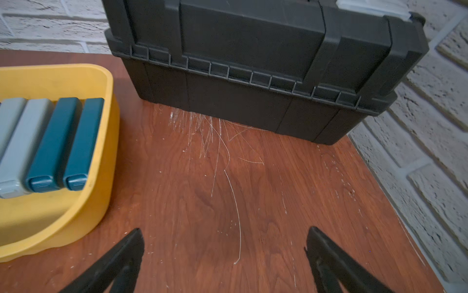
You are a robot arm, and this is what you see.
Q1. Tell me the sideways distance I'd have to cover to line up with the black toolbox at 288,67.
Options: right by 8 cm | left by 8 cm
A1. right by 8 cm

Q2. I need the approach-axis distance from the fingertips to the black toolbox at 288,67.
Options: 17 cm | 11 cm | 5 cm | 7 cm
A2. 17 cm

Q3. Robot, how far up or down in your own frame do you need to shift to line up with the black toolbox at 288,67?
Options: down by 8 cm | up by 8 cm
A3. up by 8 cm

